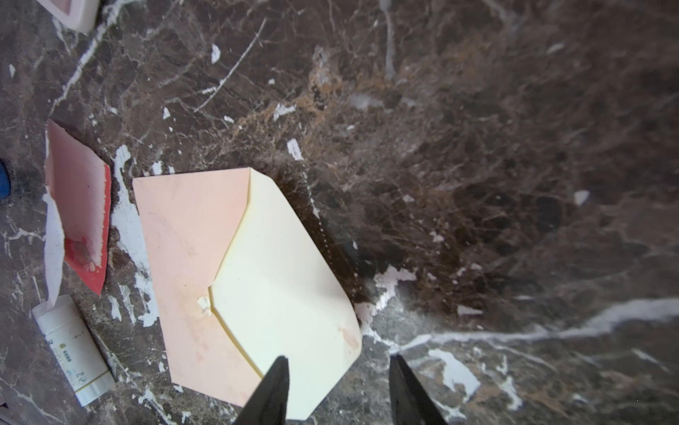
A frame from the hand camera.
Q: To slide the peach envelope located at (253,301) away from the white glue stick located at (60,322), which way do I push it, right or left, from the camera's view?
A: right
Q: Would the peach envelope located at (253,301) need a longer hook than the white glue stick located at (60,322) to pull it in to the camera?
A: no
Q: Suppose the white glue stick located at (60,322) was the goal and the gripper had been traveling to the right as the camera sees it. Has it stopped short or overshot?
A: overshot
